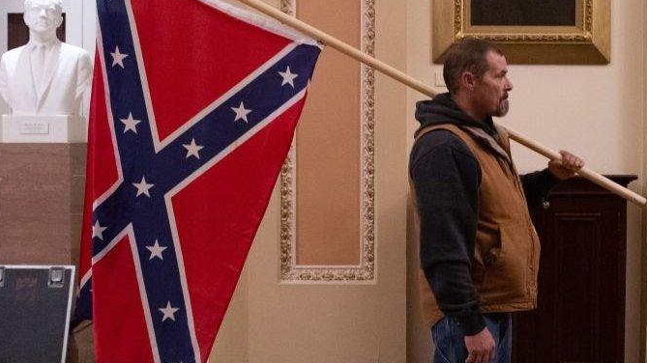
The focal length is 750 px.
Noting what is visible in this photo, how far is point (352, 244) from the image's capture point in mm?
3795

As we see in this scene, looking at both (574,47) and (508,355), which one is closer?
(508,355)

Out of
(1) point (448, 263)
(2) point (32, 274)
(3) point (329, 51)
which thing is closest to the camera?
(1) point (448, 263)

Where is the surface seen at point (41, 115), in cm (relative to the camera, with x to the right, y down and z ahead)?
(-164, -39, 442)

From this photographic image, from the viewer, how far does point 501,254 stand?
6.84ft

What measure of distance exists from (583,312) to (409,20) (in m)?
1.68

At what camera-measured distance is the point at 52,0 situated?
4.47 meters

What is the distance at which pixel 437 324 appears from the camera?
82.7 inches

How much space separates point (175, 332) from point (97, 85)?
76 centimetres

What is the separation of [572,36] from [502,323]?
2101 mm

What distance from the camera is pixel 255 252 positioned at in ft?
12.4

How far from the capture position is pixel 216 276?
7.35 ft

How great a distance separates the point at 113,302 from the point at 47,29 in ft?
9.02

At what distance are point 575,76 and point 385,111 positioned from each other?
1.01 meters

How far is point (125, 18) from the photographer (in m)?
2.24

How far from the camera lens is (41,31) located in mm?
4442

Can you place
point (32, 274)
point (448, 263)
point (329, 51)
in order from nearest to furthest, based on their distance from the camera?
point (448, 263) → point (329, 51) → point (32, 274)

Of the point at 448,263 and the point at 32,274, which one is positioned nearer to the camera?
the point at 448,263

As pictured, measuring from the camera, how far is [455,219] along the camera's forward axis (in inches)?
77.3

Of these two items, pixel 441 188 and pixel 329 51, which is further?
pixel 329 51

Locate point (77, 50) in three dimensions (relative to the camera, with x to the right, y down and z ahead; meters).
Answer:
(-1.47, -0.78, 4.51)

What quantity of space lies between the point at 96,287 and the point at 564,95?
103 inches

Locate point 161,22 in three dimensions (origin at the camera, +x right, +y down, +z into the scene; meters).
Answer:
(-0.49, -0.48, 2.26)
